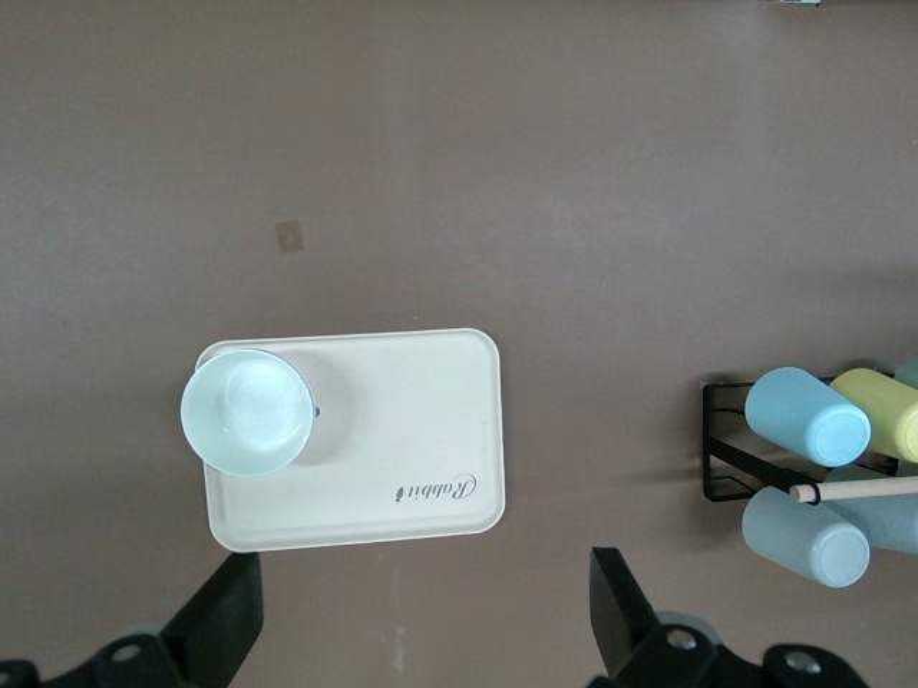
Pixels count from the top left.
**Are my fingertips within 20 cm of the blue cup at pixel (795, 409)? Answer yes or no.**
No.

